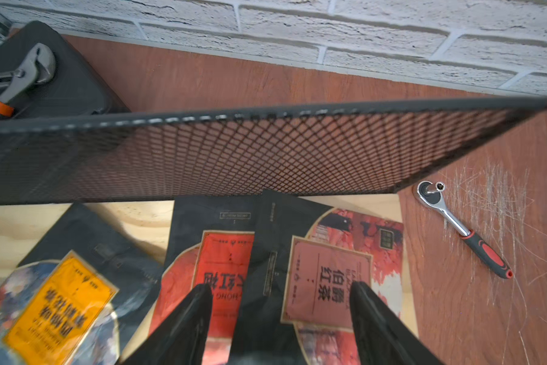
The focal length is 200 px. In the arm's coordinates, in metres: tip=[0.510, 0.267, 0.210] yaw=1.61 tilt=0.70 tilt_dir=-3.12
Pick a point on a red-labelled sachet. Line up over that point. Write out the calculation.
Red-labelled sachet: pixel (221, 259)
Going straight down, the gripper lands at: (284, 287)
Offset right in the image ≈ -0.038 m
Offset up in the image ≈ 0.012 m
Image right, in the arm's axes = (cos(yaw), sin(yaw)) = (cos(1.61), sin(1.61)) = (-0.039, 0.999)
Image up, in the arm's axes = (-sin(yaw), cos(yaw)) = (-0.999, -0.039)
Move = offset right * image right + offset up * image up = -0.038 * (-0.039, 0.999) + 0.012 * (-0.999, -0.039) = (-0.011, -0.038) m
Goal = tip + move = (0.510, 0.267) + (-0.011, -0.038) = (0.499, 0.229) m
Length of the move = sqrt((-0.011)^2 + (-0.038)^2) = 0.040 m
Already lined up (within 0.02 m)? 0.040 >= 0.02, so no
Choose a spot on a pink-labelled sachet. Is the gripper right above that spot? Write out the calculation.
Pink-labelled sachet: pixel (328, 274)
Going straight down, the gripper lands at: (284, 287)
Offset right in the image ≈ 0.025 m
Offset up in the image ≈ 0.005 m
Image right, in the arm's axes = (cos(yaw), sin(yaw)) = (cos(1.61), sin(1.61)) = (-0.039, 0.999)
Image up, in the arm's axes = (-sin(yaw), cos(yaw)) = (-0.999, -0.039)
Move = offset right * image right + offset up * image up = 0.025 * (-0.039, 0.999) + 0.005 * (-0.999, -0.039) = (-0.006, 0.025) m
Goal = tip + move = (0.510, 0.267) + (-0.006, 0.025) = (0.504, 0.292) m
Length of the move = sqrt((-0.006)^2 + 0.025^2) = 0.026 m
Lined up (within 0.02 m)? 0.026 >= 0.02, so no
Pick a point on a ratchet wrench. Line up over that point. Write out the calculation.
Ratchet wrench: pixel (461, 227)
Going straight down, the gripper lands at: (284, 287)
Offset right in the image ≈ 0.244 m
Offset up in the image ≈ 0.035 m
Image right, in the arm's axes = (cos(yaw), sin(yaw)) = (cos(1.61), sin(1.61)) = (-0.039, 0.999)
Image up, in the arm's axes = (-sin(yaw), cos(yaw)) = (-0.999, -0.039)
Move = offset right * image right + offset up * image up = 0.244 * (-0.039, 0.999) + 0.035 * (-0.999, -0.039) = (-0.044, 0.242) m
Goal = tip + move = (0.510, 0.267) + (-0.044, 0.242) = (0.466, 0.509) m
Length of the move = sqrt((-0.044)^2 + 0.242^2) = 0.246 m
Already lined up (within 0.02 m)? 0.246 >= 0.02, so no
